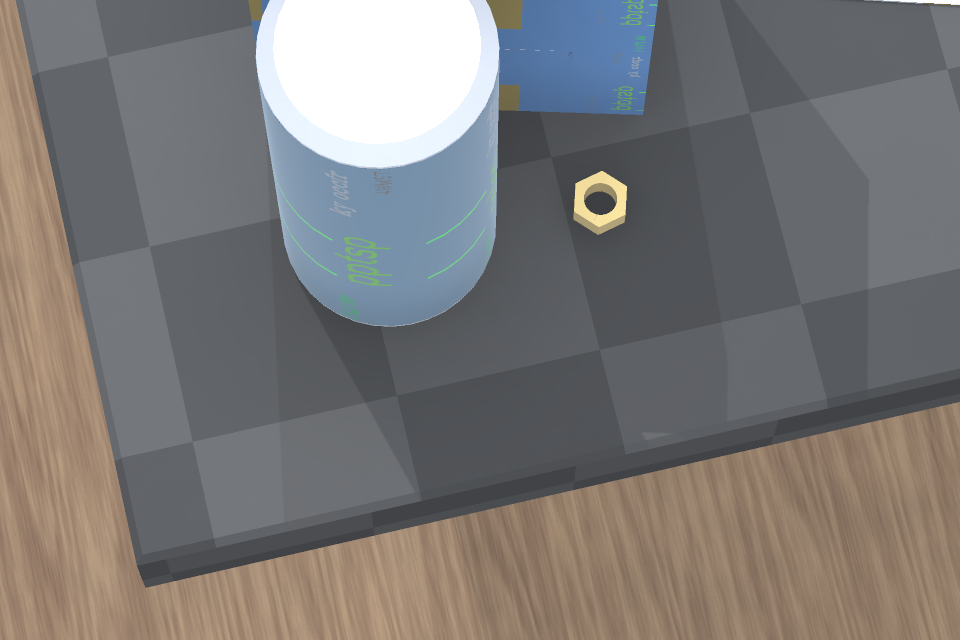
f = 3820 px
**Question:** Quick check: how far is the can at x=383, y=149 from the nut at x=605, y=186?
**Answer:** 142 mm

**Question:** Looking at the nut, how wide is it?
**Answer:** 13 mm

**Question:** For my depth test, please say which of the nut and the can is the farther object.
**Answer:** the nut

